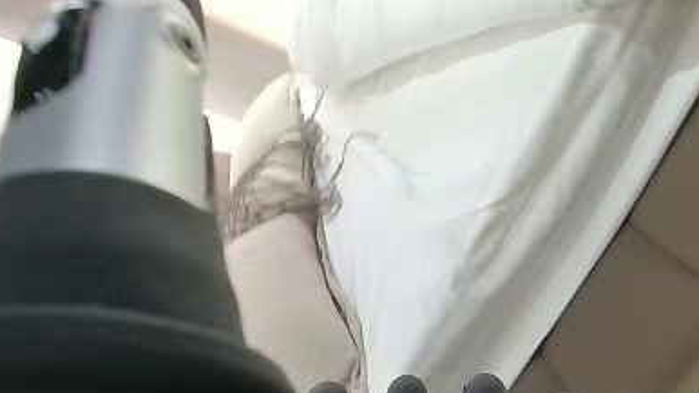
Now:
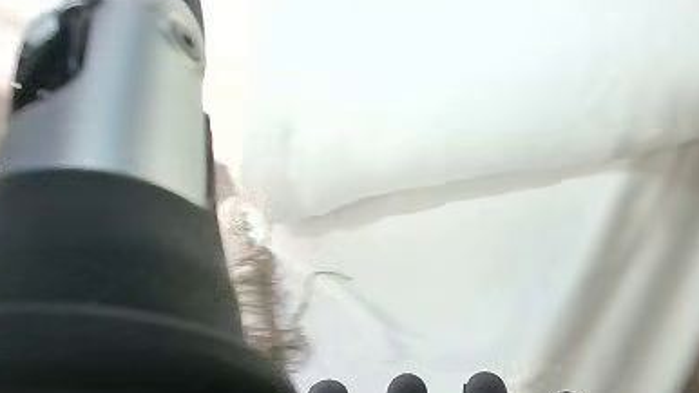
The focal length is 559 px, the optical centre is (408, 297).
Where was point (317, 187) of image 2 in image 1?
[356, 45]
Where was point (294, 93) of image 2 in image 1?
out of view
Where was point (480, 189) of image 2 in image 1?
[487, 45]
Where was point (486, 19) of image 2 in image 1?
out of view
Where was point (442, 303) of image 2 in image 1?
[445, 148]
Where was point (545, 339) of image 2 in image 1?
[512, 169]
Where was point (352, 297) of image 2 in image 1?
[378, 153]
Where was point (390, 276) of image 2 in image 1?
[409, 130]
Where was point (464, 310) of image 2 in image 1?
[459, 151]
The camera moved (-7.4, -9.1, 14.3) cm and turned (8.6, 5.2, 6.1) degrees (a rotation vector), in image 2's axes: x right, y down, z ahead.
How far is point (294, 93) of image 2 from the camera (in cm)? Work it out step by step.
In image 1: out of view, so can't triangulate
Estimated depth ≈ 82.5 cm
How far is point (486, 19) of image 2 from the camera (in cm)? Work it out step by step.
In image 1: out of view, so can't triangulate
Estimated depth ≈ 51.6 cm
